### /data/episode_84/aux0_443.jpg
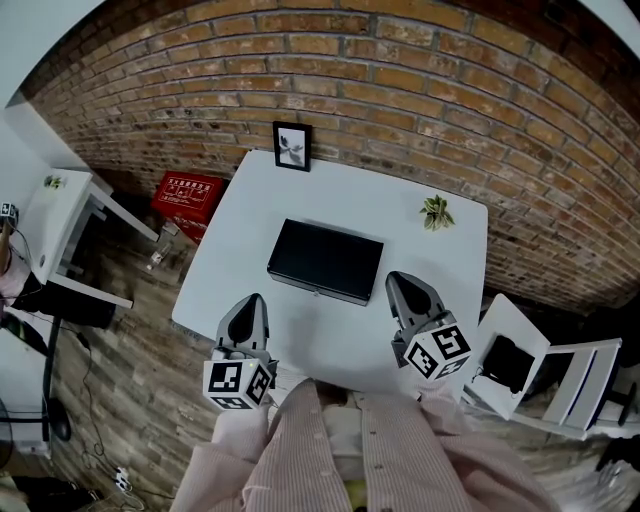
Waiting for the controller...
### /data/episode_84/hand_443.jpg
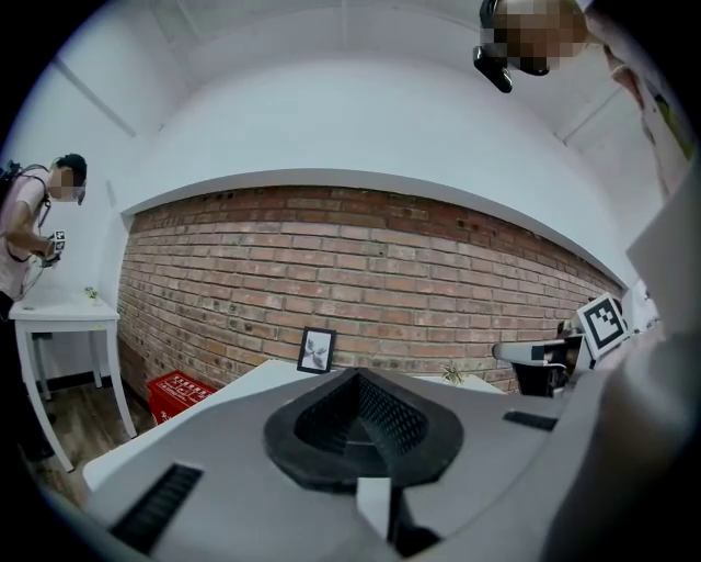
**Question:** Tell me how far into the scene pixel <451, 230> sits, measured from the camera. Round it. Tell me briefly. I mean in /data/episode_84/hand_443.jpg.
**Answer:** Roughly 61 centimetres.

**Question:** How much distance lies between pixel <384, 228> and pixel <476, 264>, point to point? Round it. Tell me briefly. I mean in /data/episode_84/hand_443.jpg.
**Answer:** I'd say 42 centimetres.

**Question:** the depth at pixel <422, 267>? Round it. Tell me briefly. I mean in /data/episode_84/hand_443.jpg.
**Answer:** Maybe 59 centimetres.

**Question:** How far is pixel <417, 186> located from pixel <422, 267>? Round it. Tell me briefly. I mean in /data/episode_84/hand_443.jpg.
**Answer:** It's about 30 centimetres.

